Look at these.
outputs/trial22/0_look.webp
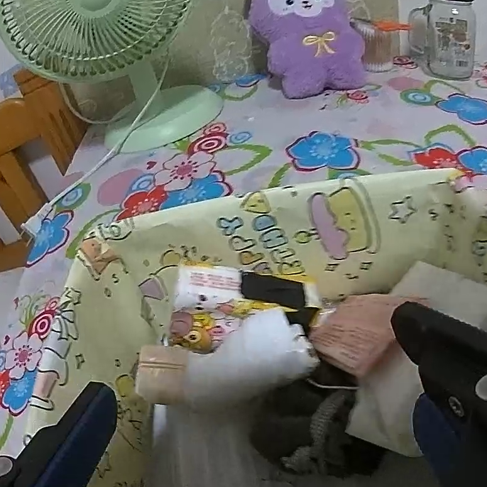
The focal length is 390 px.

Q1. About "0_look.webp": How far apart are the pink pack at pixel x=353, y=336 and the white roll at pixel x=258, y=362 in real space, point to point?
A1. 1.8 inches

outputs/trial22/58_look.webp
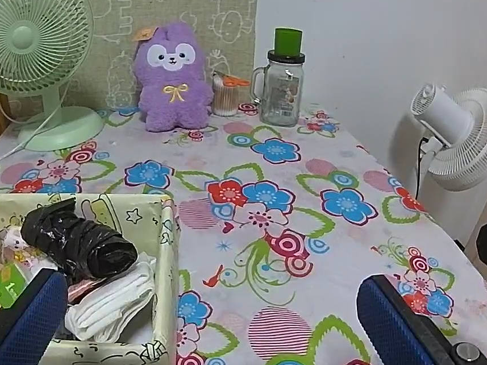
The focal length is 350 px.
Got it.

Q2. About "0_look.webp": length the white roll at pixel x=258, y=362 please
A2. 2.4 inches

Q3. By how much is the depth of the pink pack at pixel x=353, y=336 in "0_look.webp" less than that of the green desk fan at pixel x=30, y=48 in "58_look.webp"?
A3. 11.2 inches

